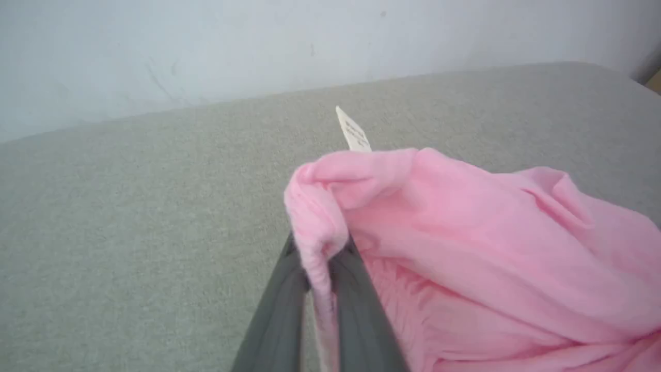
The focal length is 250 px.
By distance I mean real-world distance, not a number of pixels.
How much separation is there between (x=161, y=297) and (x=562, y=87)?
0.527 meters

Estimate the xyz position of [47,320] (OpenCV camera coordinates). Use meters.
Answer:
(-0.175, 0.087, 0.150)

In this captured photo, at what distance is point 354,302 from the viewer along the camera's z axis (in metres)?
0.064

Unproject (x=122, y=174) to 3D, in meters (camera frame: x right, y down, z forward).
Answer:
(-0.186, -0.005, 0.228)

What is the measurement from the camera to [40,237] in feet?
0.614

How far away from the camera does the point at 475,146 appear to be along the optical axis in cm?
25.3

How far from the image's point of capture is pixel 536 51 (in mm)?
576

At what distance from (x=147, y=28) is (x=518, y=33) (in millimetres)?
693

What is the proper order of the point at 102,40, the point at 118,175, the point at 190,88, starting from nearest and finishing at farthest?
the point at 118,175 < the point at 102,40 < the point at 190,88

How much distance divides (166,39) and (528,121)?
0.505 m

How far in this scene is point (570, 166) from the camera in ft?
0.784

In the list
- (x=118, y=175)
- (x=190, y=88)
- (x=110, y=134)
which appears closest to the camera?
(x=118, y=175)

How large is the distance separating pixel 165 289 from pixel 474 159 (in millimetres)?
268

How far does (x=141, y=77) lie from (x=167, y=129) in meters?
0.226

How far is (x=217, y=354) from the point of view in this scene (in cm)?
14.1

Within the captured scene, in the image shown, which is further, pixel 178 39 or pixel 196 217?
pixel 178 39

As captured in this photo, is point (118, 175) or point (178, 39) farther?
point (178, 39)

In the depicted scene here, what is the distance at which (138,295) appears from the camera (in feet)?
0.524

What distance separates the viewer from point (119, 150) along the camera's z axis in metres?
0.252

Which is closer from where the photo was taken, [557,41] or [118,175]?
[118,175]

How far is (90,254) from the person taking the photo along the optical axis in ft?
0.582

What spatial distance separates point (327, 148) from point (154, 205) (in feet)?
0.499

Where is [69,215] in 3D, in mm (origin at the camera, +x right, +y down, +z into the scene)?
(-209, 29, 200)
